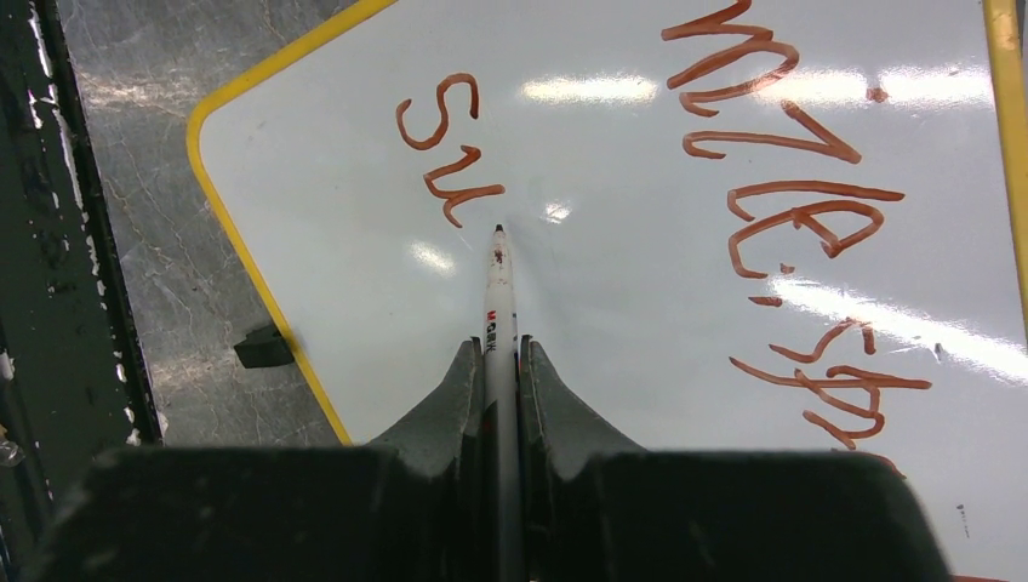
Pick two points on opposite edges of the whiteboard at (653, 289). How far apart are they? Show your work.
True size ≈ 27.8 cm
Endpoints: (262, 289), (1017, 289)
Size in pixels = 1017 − 262 = 755 px
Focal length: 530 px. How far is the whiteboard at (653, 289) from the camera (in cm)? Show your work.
Distance from the camera = focal length × true size ÷ size in pixels = 530 × 27.8 ÷ 755 = 19.5 cm
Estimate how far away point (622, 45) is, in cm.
16.2
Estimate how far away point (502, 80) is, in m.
0.177
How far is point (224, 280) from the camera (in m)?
0.258
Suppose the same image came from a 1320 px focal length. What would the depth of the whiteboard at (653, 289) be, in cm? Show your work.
Distance from the camera = focal length × true size ÷ size in pixels = 1320 × 27.8 ÷ 755 = 48.6 cm
